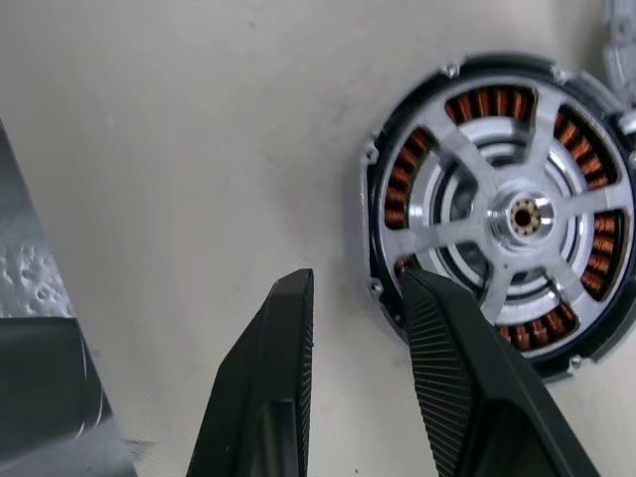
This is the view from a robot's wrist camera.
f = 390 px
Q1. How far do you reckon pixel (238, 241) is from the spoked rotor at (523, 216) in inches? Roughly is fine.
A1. 3 inches

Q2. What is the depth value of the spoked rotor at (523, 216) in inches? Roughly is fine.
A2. 4 inches

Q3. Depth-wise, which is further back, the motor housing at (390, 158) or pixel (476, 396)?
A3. the motor housing at (390, 158)

